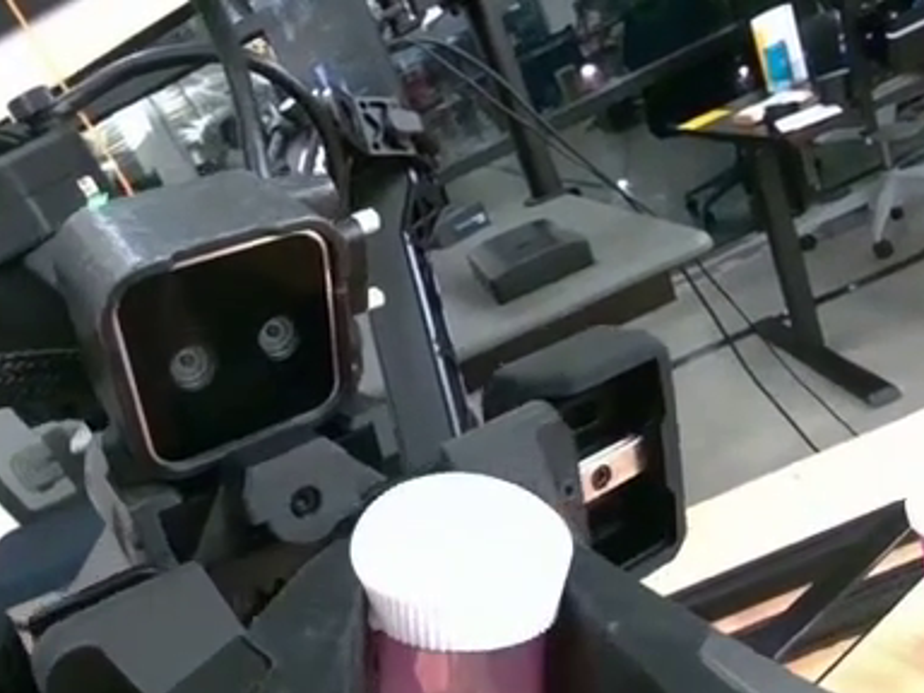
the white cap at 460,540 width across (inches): 1.0
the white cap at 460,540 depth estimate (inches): 3.6
